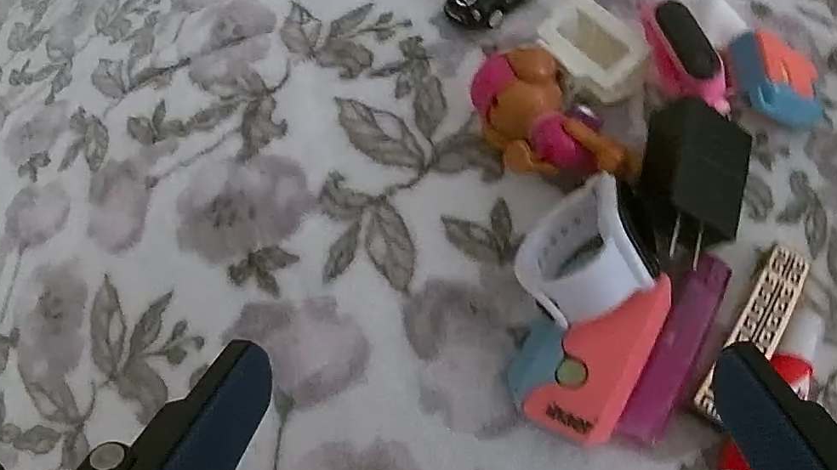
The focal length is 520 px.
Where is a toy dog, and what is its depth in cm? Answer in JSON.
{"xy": [517, 93], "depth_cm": 20.8}
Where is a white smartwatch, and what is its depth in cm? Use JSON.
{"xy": [612, 235], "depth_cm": 16.3}
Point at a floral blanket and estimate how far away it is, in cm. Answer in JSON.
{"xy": [205, 123], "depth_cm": 25.3}
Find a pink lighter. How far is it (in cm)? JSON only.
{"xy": [669, 373], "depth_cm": 18.0}
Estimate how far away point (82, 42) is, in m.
0.304
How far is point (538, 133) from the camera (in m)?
0.207
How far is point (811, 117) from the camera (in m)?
0.226
